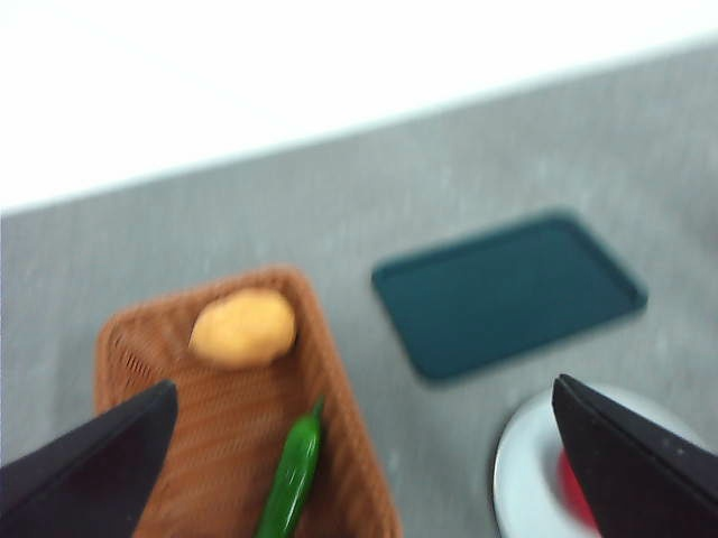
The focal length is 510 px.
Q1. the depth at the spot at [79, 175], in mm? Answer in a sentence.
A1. Measured from the camera, the spot at [79, 175] is 686 mm away.

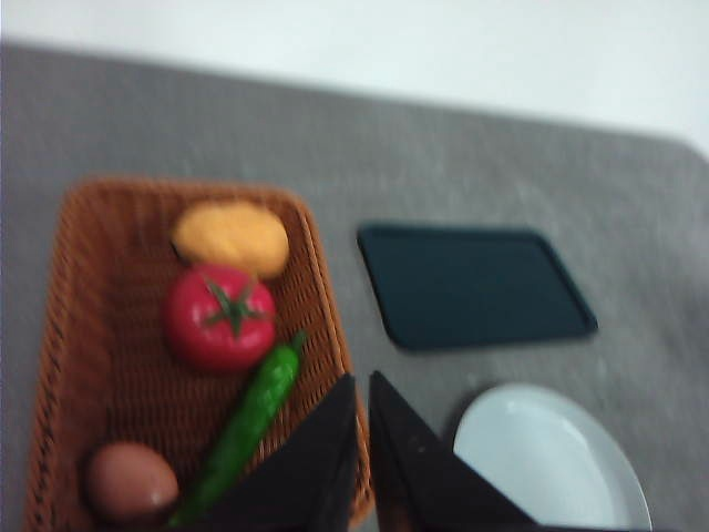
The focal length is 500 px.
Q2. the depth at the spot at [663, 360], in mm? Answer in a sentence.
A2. Measured from the camera, the spot at [663, 360] is 595 mm away.

